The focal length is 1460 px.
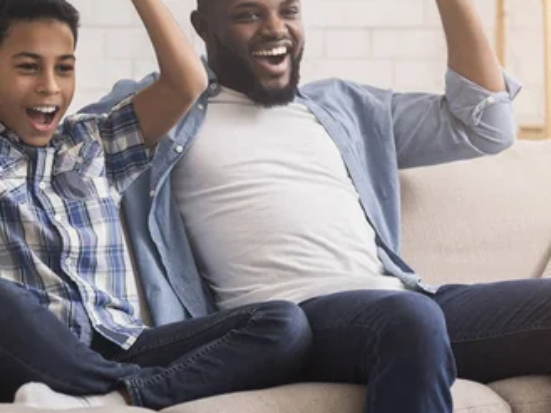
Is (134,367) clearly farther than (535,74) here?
No

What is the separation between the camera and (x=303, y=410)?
7.08 ft

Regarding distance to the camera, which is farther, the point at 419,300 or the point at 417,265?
the point at 417,265

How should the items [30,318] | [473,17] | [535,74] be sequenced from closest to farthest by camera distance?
[30,318] → [473,17] → [535,74]

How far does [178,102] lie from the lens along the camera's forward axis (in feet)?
8.18

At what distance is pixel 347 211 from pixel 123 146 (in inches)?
16.9

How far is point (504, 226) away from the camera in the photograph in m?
2.93

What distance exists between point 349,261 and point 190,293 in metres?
0.28

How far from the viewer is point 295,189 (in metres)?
2.61

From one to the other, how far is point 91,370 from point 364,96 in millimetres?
884

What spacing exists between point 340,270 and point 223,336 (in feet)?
1.16

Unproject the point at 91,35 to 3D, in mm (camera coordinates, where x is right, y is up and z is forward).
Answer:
(-526, 488, 4156)

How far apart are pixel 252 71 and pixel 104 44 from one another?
1.58 m

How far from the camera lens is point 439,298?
2.55 meters

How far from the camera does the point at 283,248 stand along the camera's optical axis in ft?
8.35

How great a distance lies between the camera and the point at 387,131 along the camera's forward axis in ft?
9.20

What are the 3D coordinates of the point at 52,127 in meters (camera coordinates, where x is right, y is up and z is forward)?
(-0.38, 0.13, 2.47)

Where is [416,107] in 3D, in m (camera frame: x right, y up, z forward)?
(0.27, 0.19, 2.82)

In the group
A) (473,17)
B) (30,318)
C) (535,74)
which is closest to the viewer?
(30,318)

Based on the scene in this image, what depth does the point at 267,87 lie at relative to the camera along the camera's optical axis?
268 centimetres

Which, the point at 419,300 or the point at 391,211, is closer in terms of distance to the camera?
the point at 419,300

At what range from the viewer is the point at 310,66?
4.34 m

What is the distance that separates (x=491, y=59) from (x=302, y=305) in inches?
24.4
